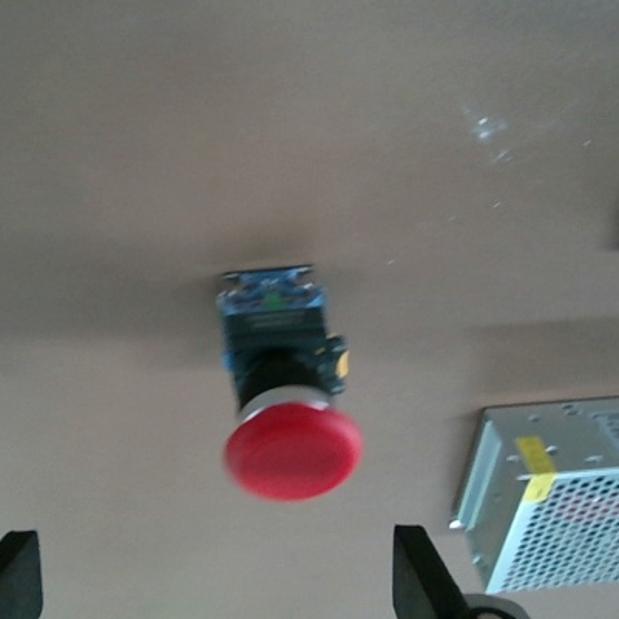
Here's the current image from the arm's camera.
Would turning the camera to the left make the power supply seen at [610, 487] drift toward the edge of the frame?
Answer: Yes
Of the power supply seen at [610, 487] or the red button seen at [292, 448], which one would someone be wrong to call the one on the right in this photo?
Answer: The red button
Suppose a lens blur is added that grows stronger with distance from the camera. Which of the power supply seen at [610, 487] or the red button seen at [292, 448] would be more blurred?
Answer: The power supply
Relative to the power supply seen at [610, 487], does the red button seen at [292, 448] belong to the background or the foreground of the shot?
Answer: The foreground
